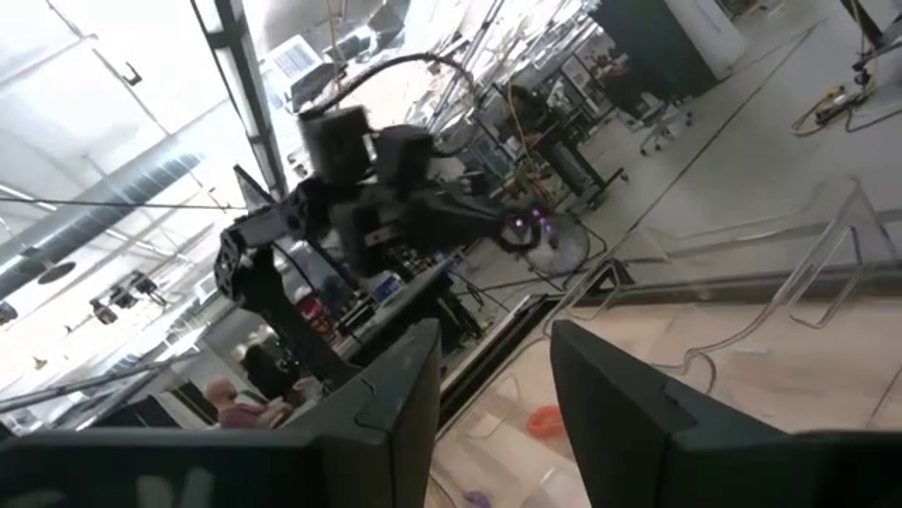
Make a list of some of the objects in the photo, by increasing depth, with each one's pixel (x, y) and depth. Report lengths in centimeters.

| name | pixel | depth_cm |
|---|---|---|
| silver air duct | [24, 258] | 301.2 |
| black cabinet | [657, 47] | 446.8 |
| office chair | [668, 115] | 455.7 |

